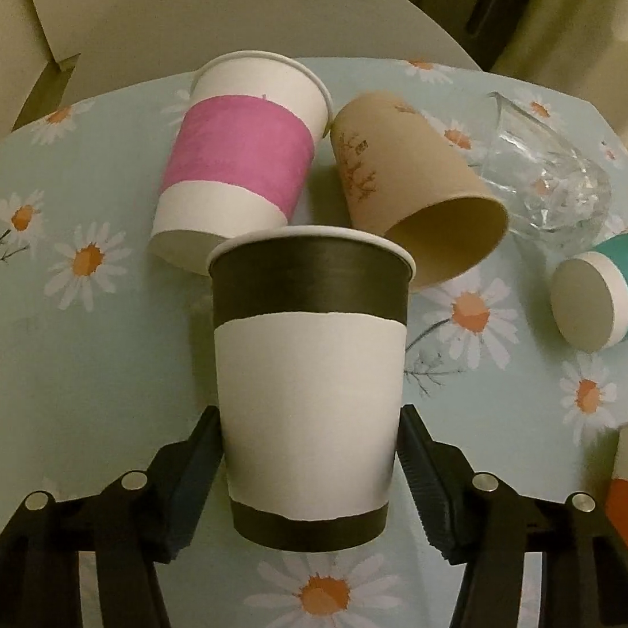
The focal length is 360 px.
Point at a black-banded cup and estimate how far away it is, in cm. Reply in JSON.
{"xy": [309, 301], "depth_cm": 9.1}
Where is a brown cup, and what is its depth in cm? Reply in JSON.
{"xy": [411, 192], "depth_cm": 11.6}
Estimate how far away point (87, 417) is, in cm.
13.9
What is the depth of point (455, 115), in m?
0.221
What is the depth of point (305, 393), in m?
0.090
